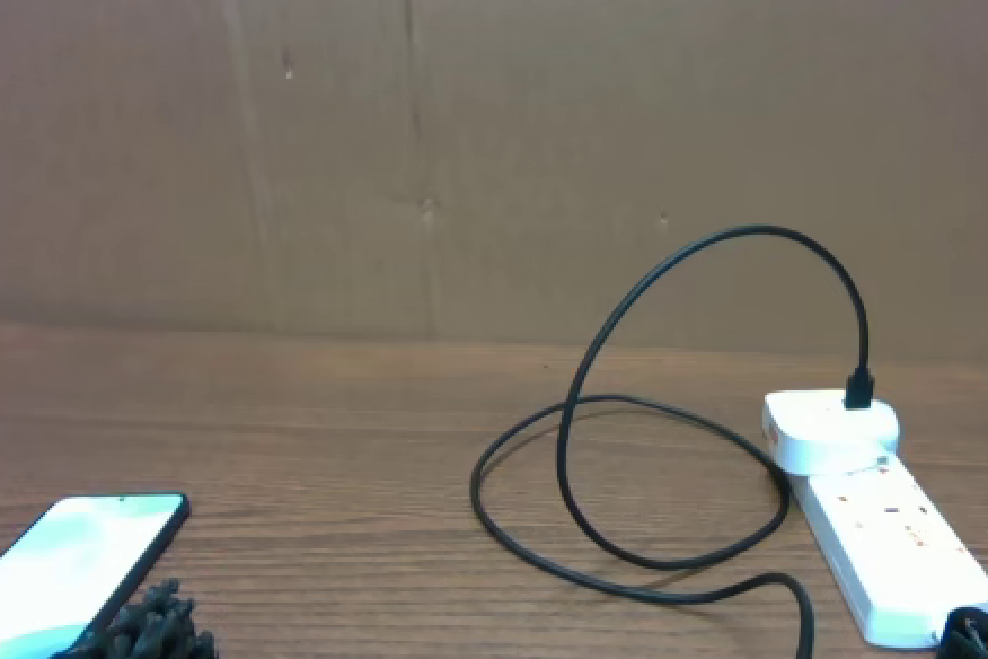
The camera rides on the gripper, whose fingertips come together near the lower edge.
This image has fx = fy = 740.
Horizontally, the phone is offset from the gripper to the left.
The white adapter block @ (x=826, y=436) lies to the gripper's right.
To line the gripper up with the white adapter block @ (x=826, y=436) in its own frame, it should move 5.1 inches to the right and 4.9 inches down.
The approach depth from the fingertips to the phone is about 7.8 inches.
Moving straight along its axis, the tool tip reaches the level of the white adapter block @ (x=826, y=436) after 10.8 inches.
